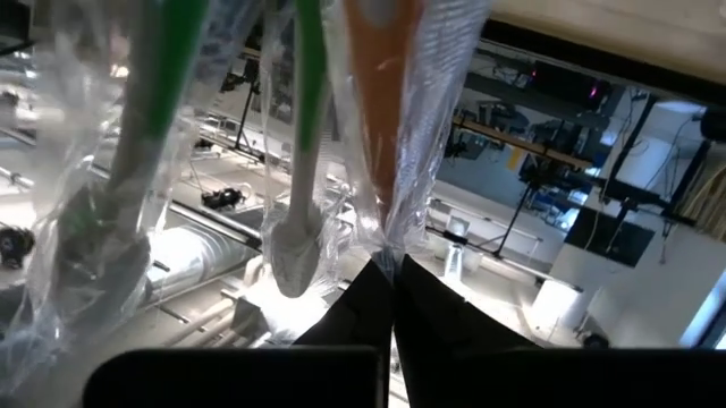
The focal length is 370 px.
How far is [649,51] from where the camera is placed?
0.321 m

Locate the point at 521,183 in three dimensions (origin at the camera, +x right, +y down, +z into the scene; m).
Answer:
(1.364, -0.211, 3.205)

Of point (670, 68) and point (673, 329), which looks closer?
point (670, 68)

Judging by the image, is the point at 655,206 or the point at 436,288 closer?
the point at 436,288

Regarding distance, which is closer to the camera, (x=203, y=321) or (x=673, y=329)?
(x=203, y=321)

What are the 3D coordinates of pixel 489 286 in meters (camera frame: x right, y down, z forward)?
(1.571, 1.000, 4.636)

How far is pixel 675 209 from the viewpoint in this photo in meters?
2.878

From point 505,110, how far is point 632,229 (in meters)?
1.365

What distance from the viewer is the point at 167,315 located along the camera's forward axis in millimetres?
3273

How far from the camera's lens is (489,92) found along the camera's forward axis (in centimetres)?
267.9

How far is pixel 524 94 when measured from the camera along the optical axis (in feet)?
8.467

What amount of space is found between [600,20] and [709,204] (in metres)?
3.841

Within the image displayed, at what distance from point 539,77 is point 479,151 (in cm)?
82.1

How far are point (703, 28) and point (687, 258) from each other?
5216 millimetres

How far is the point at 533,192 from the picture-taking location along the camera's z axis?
3.131 metres

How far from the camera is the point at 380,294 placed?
0.251 feet

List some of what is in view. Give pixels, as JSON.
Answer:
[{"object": "orange-handled toothbrush", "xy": [386, 102]}]

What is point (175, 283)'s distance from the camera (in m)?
3.383
